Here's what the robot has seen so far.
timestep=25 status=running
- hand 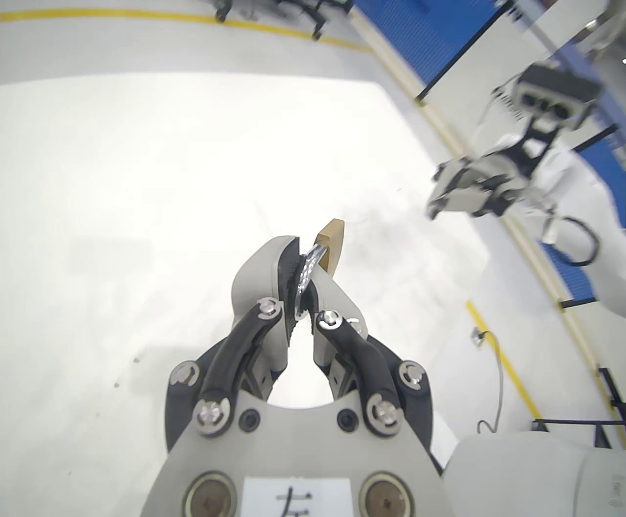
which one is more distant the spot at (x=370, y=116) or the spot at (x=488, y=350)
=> the spot at (x=488, y=350)
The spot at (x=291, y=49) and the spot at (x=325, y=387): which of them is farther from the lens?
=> the spot at (x=291, y=49)
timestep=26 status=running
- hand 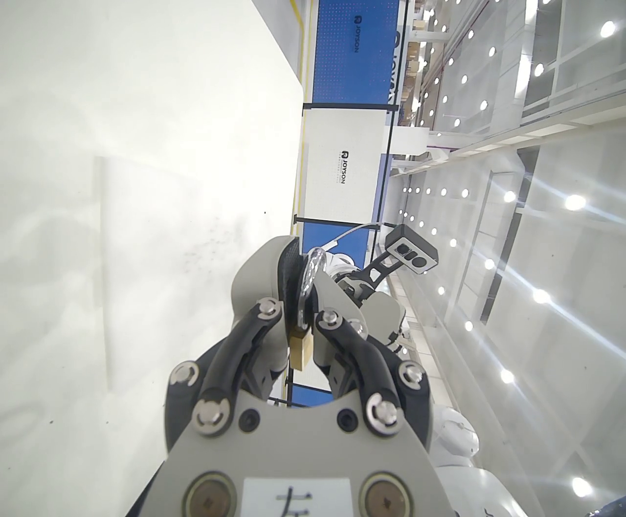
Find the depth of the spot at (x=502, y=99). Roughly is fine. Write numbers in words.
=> three hundred ninety-seven centimetres
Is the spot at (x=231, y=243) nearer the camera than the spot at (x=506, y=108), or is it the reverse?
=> the spot at (x=231, y=243)
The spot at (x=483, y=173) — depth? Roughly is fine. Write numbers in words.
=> four hundred sixty-seven centimetres
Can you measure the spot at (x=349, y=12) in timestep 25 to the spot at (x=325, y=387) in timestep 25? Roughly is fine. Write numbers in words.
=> three hundred ninety-nine centimetres
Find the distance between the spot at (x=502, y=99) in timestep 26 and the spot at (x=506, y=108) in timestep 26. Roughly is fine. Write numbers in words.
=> twenty-four centimetres
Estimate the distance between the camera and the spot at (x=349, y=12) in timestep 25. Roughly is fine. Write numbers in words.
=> two hundred sixty-six centimetres
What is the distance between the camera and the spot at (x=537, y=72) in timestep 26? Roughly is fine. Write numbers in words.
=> three hundred forty-one centimetres
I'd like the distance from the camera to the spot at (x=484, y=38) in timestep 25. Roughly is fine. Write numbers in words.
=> two hundred four centimetres
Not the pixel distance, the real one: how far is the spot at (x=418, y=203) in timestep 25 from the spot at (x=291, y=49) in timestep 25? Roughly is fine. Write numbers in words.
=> two hundred two centimetres
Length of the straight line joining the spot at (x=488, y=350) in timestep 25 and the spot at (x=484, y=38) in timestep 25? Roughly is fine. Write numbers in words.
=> two hundred eighty-six centimetres
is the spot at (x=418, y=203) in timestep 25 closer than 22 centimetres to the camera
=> no
